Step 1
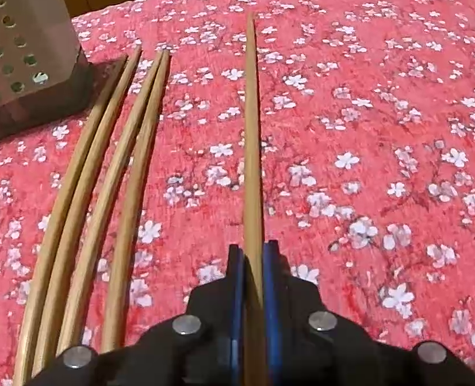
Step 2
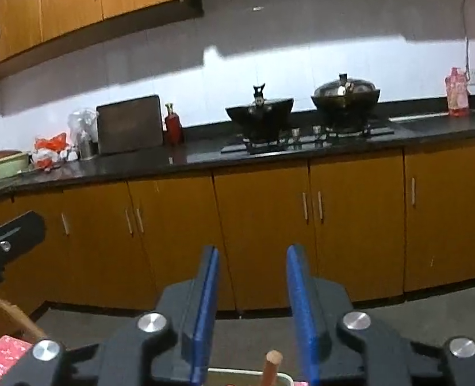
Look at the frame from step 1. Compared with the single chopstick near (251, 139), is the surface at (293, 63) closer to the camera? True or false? False.
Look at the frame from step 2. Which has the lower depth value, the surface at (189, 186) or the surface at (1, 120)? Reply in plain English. That's the surface at (189, 186).
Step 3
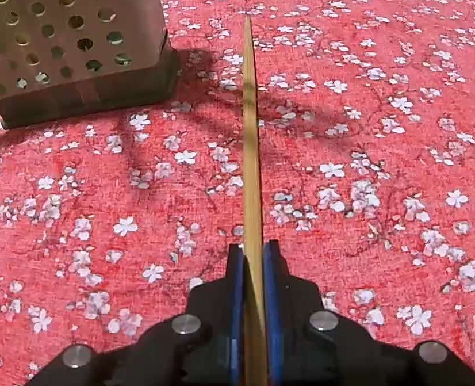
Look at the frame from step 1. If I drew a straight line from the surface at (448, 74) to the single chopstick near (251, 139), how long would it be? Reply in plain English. Close to 5.3 in.
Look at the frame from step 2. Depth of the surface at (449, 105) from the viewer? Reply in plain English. 62.5 in or so.
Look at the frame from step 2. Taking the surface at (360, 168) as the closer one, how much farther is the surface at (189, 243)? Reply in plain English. 7.9 in more distance.
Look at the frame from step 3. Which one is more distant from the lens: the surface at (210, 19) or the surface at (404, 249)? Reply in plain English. The surface at (210, 19) is the more distant one.
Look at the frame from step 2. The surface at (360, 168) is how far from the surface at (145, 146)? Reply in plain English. 47.2 in
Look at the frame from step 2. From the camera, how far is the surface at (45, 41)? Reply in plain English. About 61.8 in from the camera.
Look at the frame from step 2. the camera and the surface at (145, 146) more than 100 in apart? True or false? False.
